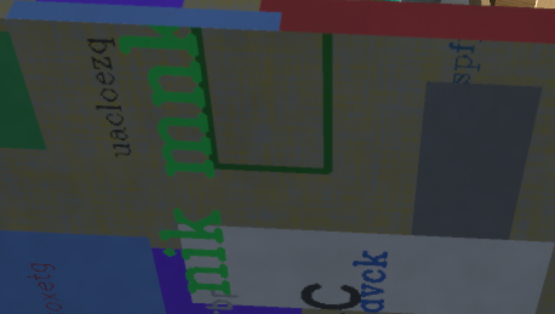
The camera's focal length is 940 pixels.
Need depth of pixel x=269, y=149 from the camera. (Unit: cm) 37.5
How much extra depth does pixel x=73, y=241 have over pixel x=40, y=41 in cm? 8.5
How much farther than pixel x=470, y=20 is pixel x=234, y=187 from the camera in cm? 6.2
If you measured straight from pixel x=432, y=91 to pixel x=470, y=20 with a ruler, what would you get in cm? 3.0
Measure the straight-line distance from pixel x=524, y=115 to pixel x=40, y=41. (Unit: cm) 17.9
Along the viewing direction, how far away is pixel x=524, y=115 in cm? 34.7
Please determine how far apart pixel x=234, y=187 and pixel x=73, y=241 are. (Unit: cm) 8.7
